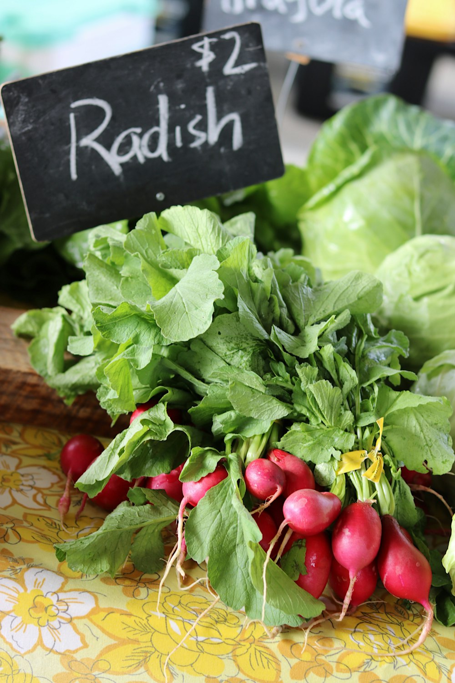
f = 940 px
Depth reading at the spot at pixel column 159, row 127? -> Around 75.9cm.
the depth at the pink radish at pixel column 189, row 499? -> Around 59.7cm.
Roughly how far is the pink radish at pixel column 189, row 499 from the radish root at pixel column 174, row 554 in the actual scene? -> Around 3.5cm.
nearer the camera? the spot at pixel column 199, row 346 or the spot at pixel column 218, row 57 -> The spot at pixel column 199, row 346.
